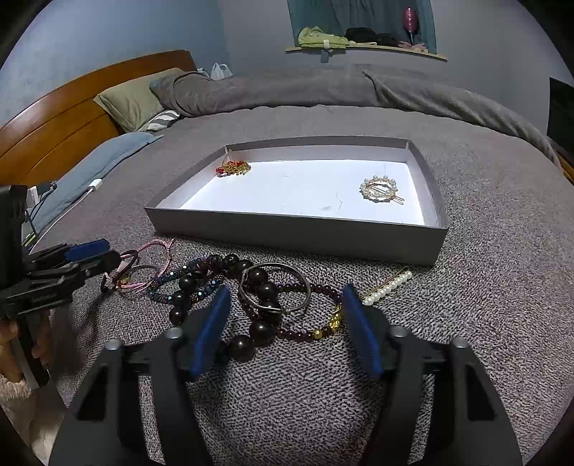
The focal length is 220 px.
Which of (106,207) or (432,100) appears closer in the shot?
(106,207)

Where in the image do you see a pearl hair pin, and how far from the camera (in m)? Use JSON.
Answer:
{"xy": [389, 284], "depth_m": 0.135}

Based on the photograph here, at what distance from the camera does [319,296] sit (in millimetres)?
144

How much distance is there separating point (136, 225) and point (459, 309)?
1.203ft

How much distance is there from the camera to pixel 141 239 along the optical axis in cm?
23.3

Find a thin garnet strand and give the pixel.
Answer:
(315, 292)

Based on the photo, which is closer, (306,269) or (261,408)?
(261,408)

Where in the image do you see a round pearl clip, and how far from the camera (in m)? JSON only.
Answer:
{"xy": [380, 188], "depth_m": 0.224}

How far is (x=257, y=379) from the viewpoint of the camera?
10.1 cm

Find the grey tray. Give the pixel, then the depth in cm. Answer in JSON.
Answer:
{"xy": [298, 232], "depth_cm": 15.9}

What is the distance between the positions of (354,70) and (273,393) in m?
1.26

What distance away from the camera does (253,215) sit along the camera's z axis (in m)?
0.16

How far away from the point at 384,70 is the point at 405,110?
1.896ft

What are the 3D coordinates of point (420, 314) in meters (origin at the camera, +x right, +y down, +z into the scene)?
(0.085, 0.050, 0.112)

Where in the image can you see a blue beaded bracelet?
(172, 284)

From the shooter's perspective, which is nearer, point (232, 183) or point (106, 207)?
point (232, 183)

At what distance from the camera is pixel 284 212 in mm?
225

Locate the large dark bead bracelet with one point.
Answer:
(262, 331)

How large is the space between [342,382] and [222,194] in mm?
254

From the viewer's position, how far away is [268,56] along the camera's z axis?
5.767ft

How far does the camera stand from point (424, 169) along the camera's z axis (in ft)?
0.63

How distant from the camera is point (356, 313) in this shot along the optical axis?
0.09 meters

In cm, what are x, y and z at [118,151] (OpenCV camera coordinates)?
(-63.4, -32.1, 62.2)
